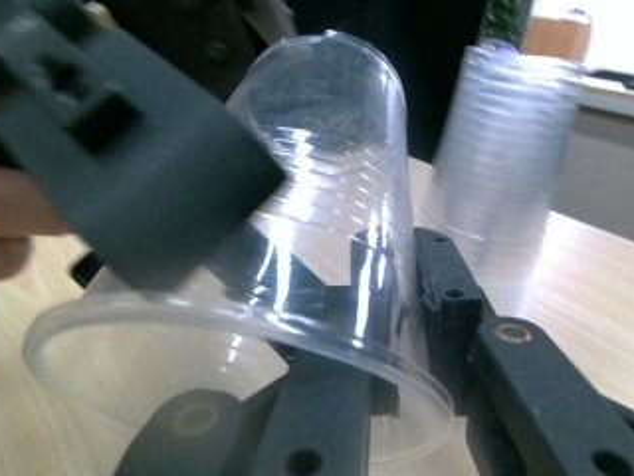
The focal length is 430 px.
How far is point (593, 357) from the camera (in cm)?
29.9
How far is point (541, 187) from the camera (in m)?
0.185
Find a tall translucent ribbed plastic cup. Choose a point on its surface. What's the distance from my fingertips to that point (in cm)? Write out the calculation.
Where the fingertips would meet: at (394, 262), depth ≈ 11.2 cm
Tall translucent ribbed plastic cup: at (498, 159), depth ≈ 18.1 cm
Ahead = object depth - fingertip depth = 18.1 - 11.2 = 6.9 cm
Right of the fingertips ≈ 4.9 cm
Down from the fingertips ≈ -3.9 cm
Total distance = sqrt(ahead^2 + right^2 + down^2) = sqrt(6.9^2 + 4.9^2 + (-3.9)^2) = 9.3 cm
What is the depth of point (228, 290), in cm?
6.2
